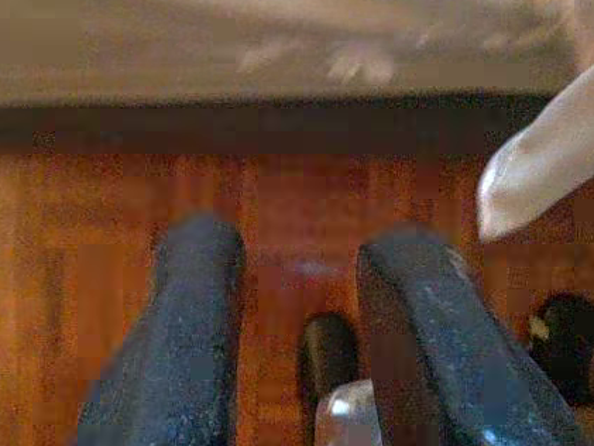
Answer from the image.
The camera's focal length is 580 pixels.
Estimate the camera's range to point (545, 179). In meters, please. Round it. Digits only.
0.23
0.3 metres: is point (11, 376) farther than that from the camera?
Yep.
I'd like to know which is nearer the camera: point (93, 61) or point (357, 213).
point (93, 61)
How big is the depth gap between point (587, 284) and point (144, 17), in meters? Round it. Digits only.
0.44
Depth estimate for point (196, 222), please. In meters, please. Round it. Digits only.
0.10
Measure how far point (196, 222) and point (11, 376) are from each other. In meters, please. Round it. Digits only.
0.68
